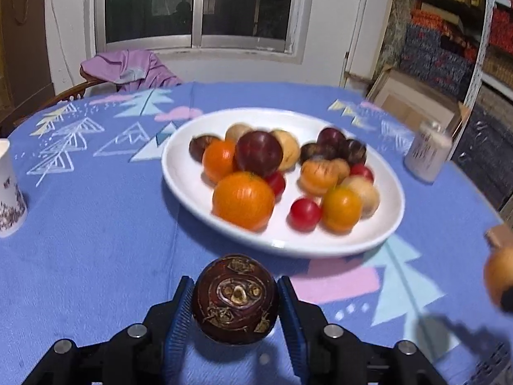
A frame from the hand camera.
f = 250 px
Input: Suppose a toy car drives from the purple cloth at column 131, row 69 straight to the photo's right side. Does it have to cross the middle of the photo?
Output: yes
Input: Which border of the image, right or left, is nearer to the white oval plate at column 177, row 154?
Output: left
